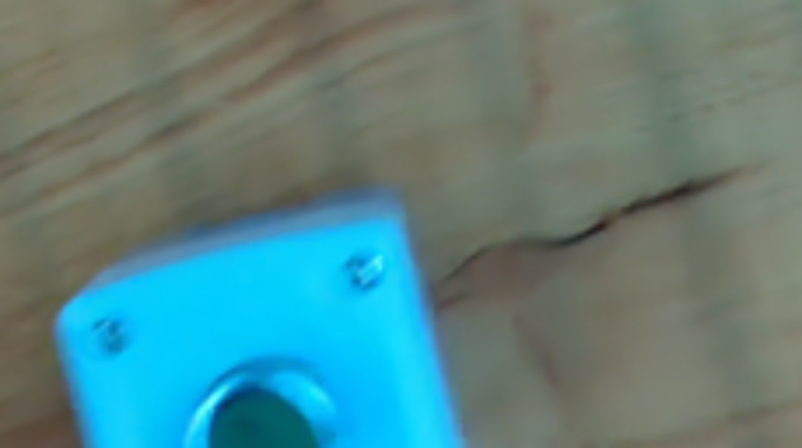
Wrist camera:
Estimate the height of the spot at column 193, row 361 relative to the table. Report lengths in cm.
7.3

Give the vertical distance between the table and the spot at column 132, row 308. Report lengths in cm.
7.2

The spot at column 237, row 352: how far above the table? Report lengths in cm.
7.3

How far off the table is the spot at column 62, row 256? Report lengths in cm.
0.0

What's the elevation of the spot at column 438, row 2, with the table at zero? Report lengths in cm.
0.0

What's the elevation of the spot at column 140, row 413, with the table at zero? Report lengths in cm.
7.3

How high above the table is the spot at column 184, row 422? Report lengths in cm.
7.4

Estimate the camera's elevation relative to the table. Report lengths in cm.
39.1

